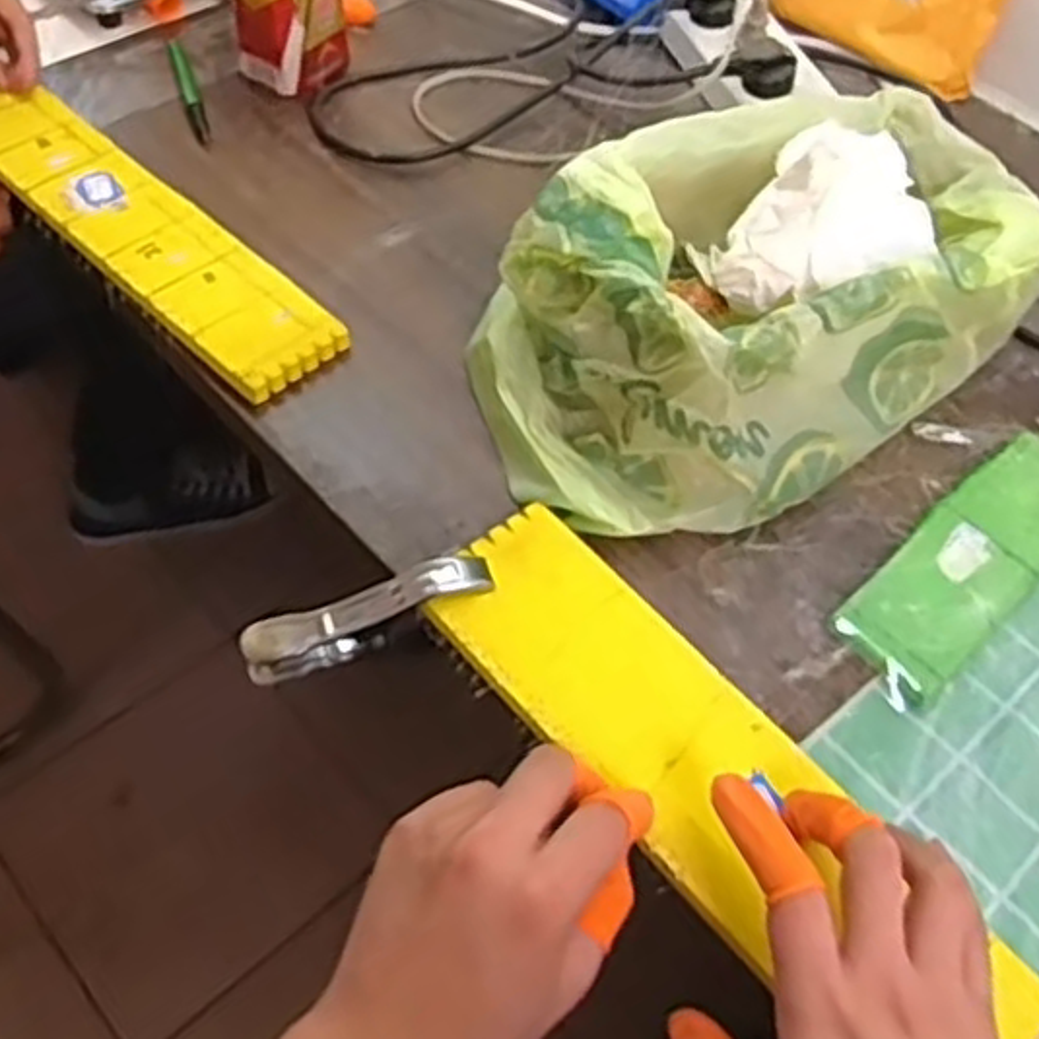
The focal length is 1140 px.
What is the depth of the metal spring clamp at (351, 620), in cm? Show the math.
Edge pixels: (244, 664), (492, 577)
Actual size ≈ 12.4 cm
Size in pixels = √((492 - 244)² + (664 - 577)²) = 263 px
Depth = focal length × actual size / size in pixels = 1140 × 12.4 / 263 = 53.7 cm
